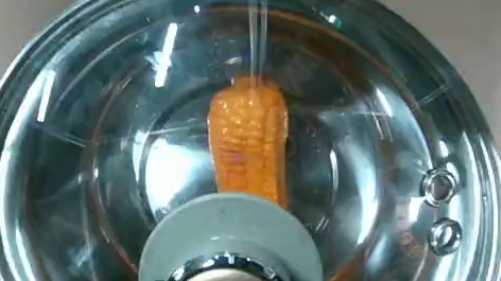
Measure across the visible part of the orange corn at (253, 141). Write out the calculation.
Real span ~ 4.2 cm
Endpoints: (209, 141), (284, 141)
Apparent span = 284 - 209 = 75 px
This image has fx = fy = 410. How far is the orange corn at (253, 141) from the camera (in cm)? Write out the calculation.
Depth = focal length * real span / apparent span = 410 * 4.2 / 75 = 23.0 cm
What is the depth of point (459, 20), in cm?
29.0
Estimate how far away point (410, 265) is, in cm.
22.9
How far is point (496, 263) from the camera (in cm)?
19.7
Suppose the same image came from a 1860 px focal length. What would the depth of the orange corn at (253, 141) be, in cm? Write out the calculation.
Depth = focal length * real span / apparent span = 1860 * 4.2 / 75 = 104.2 cm
